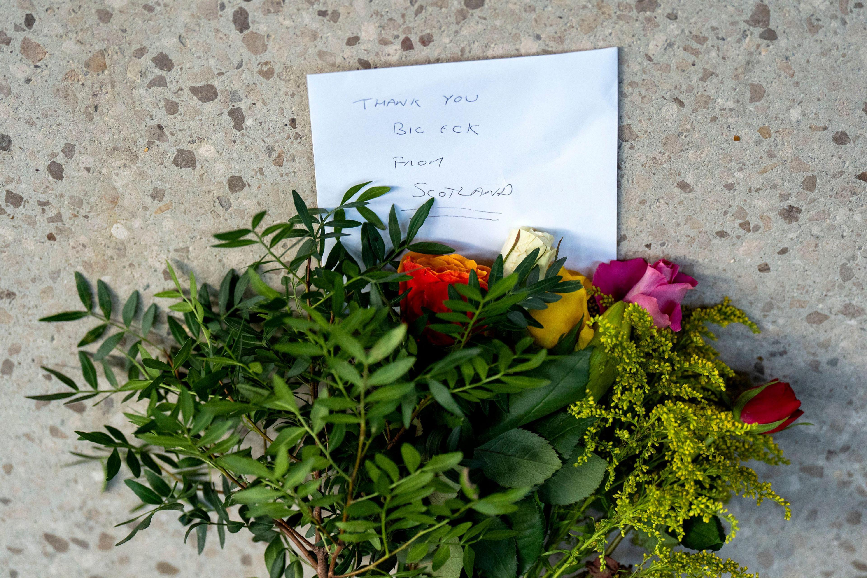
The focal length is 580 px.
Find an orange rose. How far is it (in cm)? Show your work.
Position in the image: (434, 285)
Edge pixels: (404, 317), (462, 256)
Size in the image = sqrt((462 - 404)**2 + (317 - 256)**2) = 84 px
Physical size ~ 4.2 cm
Depth = focal length * physical size / size in the image = 580 * 4.2 / 84 = 29.0 cm
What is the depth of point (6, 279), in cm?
34.7
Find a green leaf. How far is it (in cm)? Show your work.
Position in the image: (545, 395)
Edge pixels: (481, 438), (590, 355)
Size in the image = sqrt((590 - 481)**2 + (438 - 355)**2) = 137 px
Physical size ~ 6.5 cm
Depth = focal length * physical size / size in the image = 580 * 6.5 / 137 = 27.5 cm
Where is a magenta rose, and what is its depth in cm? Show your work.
Position in the image: (646, 287)
Edge pixels: (596, 272), (682, 298)
Size in the image = sqrt((682 - 596)**2 + (298 - 272)**2) = 90 px
Physical size ~ 4.7 cm
Depth = focal length * physical size / size in the image = 580 * 4.7 / 90 = 30.3 cm
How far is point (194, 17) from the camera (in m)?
0.31
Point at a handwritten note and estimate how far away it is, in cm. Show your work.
Position in the image: (478, 147)
Edge pixels: (312, 128), (614, 162)
Size in the image = sqrt((614 - 312)**2 + (162 - 128)**2) = 304 px
Physical size ~ 16.7 cm
Depth = focal length * physical size / size in the image = 580 * 16.7 / 304 = 31.9 cm
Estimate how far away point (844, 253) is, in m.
0.32
